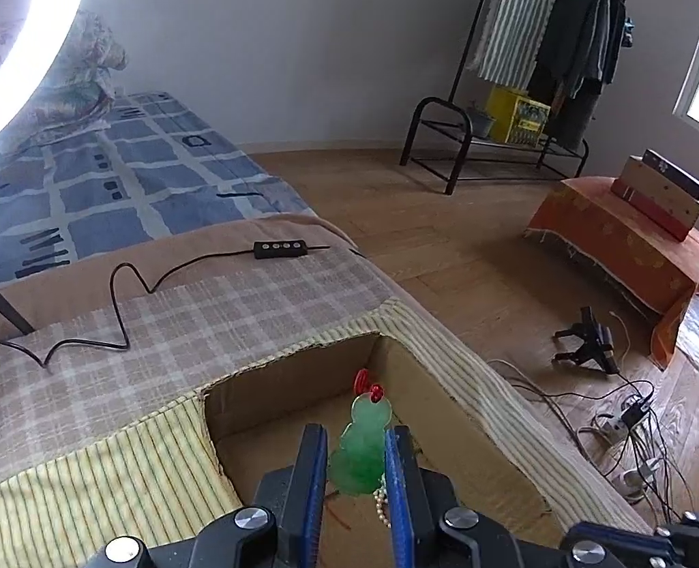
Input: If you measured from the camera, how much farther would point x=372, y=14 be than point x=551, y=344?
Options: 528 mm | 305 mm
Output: 528 mm
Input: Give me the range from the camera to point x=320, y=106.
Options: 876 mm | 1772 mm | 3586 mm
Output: 1772 mm
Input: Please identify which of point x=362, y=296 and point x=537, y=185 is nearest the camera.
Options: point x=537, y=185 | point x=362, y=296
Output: point x=362, y=296
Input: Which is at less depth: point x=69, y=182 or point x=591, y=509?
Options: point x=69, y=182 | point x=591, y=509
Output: point x=591, y=509
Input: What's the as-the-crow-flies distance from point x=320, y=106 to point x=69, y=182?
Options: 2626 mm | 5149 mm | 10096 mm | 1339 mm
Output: 1339 mm
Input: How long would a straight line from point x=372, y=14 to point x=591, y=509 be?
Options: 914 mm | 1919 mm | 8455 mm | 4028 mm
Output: 1919 mm
